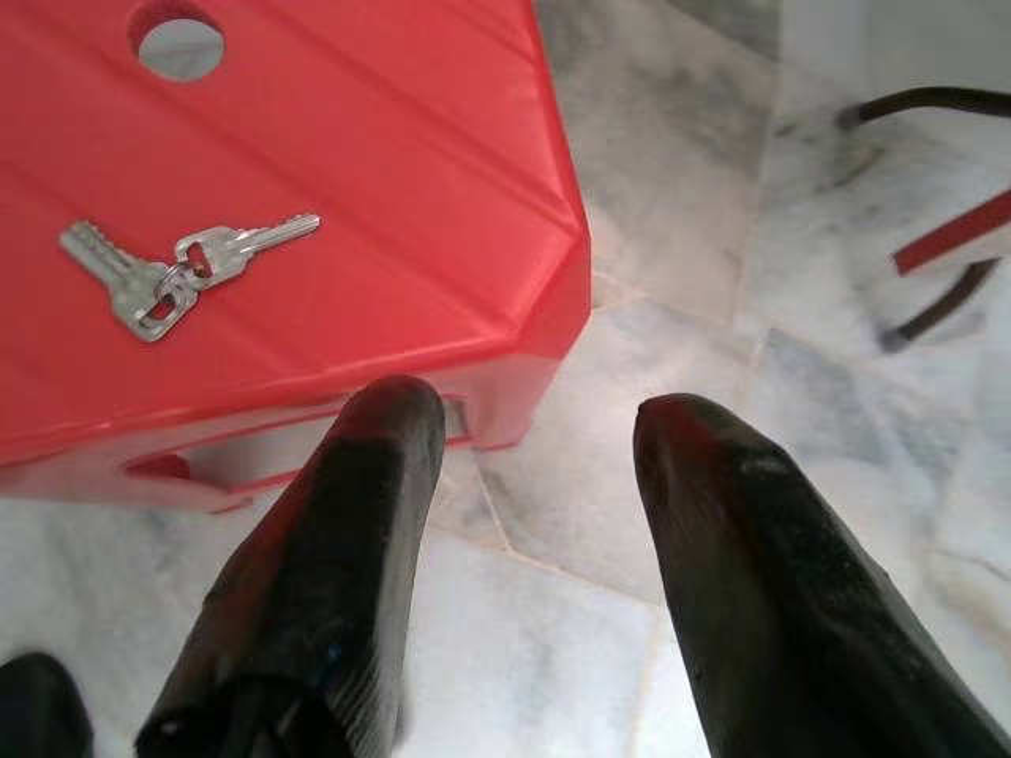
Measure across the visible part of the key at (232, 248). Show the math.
Real span ≈ 4.6 cm
Endpoints: (184, 267), (317, 217)
Span in the image = √((317 − 184)² + (267 − 217)²) = 142 px
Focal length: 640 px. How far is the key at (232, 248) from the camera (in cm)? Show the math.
Depth = focal length × real span / span in the image = 640 × 4.6 / 142 = 20.7 cm
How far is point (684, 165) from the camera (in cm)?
74.1
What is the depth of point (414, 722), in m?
0.623
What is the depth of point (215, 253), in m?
0.208
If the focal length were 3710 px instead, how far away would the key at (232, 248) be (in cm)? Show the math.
Depth = focal length × real span / span in the image = 3710 × 4.6 / 142 = 120.2 cm
